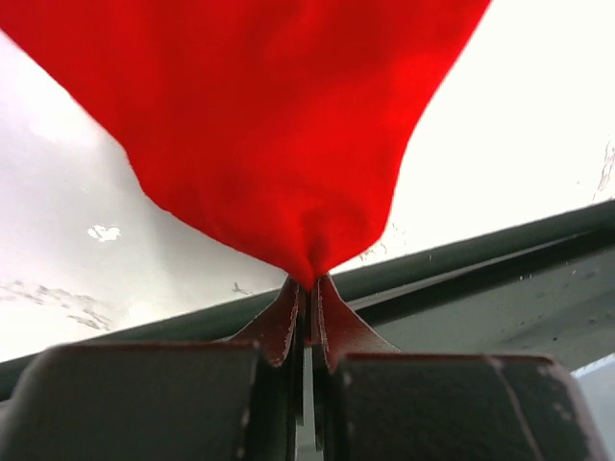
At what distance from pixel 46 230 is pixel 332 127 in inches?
3.63

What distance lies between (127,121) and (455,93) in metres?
0.112

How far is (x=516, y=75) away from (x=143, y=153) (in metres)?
0.139

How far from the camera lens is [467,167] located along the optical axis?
0.158 m

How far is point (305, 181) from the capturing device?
13.0cm

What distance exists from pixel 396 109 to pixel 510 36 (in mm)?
53

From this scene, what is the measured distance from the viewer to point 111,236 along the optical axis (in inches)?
4.62

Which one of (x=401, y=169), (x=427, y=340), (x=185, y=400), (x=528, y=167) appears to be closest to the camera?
(x=185, y=400)

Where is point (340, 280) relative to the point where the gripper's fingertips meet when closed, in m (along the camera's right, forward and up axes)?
(0.014, 0.014, -0.002)

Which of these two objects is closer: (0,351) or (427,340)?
(0,351)

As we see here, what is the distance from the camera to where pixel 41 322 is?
0.399ft

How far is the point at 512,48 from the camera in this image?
0.139m

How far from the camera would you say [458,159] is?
154mm

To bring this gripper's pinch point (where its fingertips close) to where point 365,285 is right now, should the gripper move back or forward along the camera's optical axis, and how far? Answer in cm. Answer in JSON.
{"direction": "forward", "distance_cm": 2.1}

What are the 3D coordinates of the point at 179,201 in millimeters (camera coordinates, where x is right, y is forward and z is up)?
(-42, 119, 10)

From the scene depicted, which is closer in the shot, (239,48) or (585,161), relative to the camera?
(239,48)

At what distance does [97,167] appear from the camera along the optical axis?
0.350 ft

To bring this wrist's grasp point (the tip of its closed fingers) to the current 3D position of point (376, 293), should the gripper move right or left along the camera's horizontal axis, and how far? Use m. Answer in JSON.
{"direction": "right", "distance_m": 0.031}

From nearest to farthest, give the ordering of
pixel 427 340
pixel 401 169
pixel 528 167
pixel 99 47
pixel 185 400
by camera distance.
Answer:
1. pixel 185 400
2. pixel 99 47
3. pixel 401 169
4. pixel 528 167
5. pixel 427 340

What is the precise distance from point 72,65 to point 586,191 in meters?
0.231

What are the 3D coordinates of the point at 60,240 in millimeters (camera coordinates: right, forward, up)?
(-76, 112, -3)

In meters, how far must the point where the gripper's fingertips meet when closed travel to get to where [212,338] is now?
0.046

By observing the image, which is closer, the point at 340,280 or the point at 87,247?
the point at 87,247

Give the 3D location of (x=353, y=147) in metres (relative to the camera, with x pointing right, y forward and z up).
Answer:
(0.014, 0.131, 0.029)

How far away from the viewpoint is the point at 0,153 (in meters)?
0.097

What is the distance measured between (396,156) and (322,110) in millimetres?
35

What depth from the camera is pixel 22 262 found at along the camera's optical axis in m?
0.111
